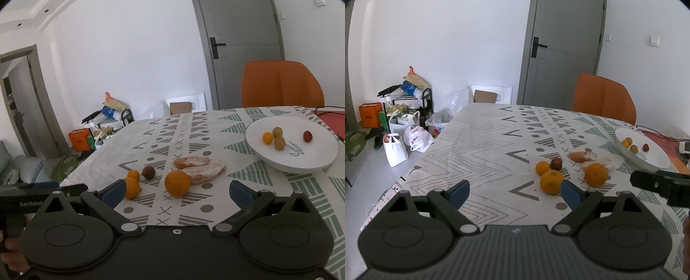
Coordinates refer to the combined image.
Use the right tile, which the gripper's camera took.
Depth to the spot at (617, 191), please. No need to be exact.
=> 25 centimeters
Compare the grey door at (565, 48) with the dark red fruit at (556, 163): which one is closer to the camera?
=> the dark red fruit
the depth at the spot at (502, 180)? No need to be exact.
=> 25 centimeters
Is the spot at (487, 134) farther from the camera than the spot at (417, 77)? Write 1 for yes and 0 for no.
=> 0
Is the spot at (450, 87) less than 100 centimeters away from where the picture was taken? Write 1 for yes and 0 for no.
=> 0
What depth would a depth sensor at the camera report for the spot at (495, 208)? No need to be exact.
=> 21 centimeters
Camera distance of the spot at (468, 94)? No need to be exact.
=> 155 centimeters
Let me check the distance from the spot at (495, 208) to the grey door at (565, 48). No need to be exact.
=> 180 centimeters
